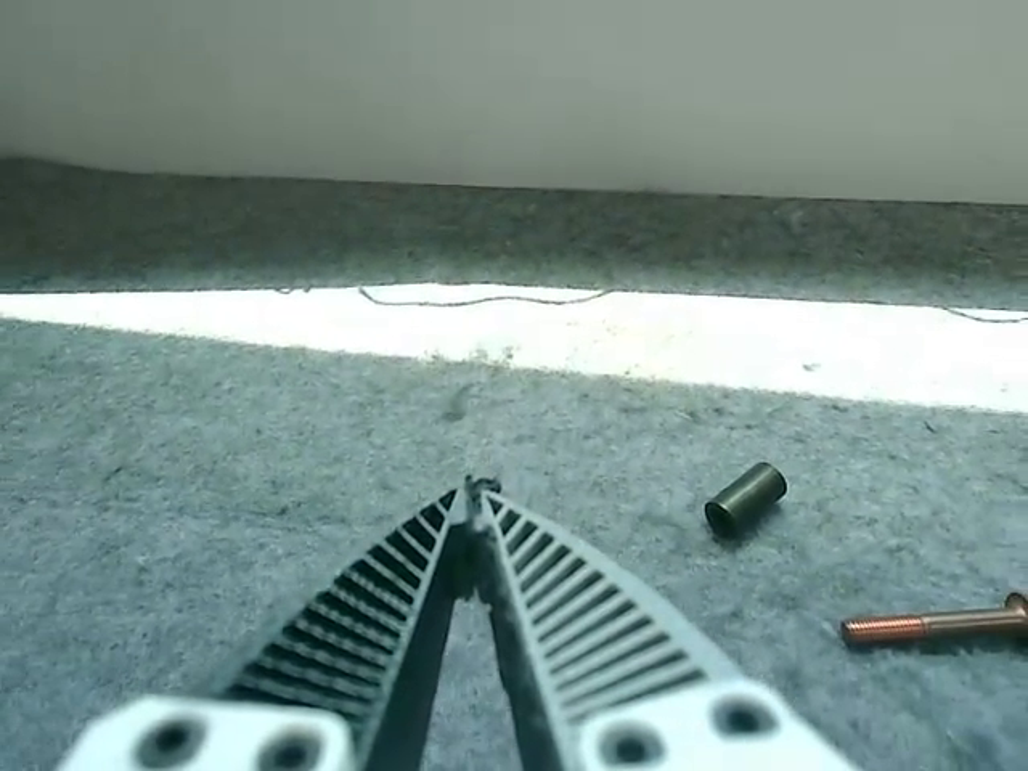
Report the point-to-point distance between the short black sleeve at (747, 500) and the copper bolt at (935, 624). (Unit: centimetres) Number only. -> 8.0
